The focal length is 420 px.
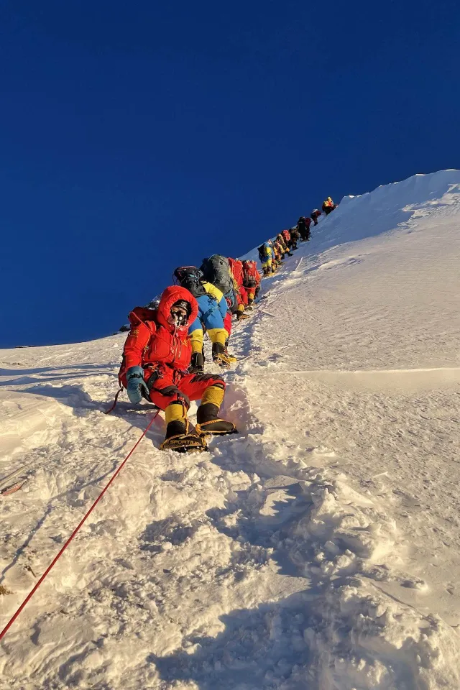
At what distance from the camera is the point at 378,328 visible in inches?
232

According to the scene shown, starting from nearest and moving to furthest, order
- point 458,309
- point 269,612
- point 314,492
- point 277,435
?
1. point 269,612
2. point 314,492
3. point 277,435
4. point 458,309

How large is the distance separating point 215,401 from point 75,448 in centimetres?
106

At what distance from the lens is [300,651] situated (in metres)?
1.29

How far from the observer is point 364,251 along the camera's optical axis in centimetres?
1409

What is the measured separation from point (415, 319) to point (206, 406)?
4.03 m

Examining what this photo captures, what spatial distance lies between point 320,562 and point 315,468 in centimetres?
73

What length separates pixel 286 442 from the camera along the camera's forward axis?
2697 millimetres

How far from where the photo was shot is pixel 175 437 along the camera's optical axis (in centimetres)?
278

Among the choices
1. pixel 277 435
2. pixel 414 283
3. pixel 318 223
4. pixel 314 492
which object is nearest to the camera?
pixel 314 492

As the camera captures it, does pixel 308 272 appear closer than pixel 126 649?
No

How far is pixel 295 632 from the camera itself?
53.2 inches

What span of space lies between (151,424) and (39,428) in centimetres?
77

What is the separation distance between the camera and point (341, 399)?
358 centimetres

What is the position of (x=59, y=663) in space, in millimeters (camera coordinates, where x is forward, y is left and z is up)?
(1252, 503, -939)

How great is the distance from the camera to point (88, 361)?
22.8 ft

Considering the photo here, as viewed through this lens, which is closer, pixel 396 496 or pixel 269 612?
pixel 269 612

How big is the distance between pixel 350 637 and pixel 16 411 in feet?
8.43

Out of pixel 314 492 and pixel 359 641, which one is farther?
pixel 314 492

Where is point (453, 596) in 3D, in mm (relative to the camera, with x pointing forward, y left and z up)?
(1435, -756, -848)

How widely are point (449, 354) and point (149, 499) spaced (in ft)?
11.5

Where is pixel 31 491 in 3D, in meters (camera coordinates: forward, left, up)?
(2.13, 0.99, -0.74)

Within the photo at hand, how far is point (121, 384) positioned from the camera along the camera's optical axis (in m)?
3.72
